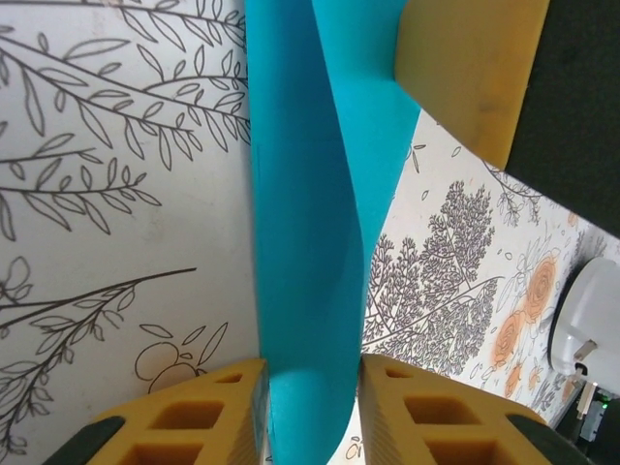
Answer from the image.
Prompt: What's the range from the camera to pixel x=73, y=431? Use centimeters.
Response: Roughly 6.9 centimeters

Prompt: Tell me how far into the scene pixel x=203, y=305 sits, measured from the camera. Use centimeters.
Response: Roughly 8.1 centimeters

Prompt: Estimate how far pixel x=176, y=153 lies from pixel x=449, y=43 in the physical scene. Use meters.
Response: Roughly 0.052 meters

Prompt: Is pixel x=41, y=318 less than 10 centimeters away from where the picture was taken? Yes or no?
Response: Yes

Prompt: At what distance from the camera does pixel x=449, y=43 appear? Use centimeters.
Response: Roughly 6.4 centimeters

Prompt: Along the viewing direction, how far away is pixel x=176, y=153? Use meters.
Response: Roughly 0.071 meters

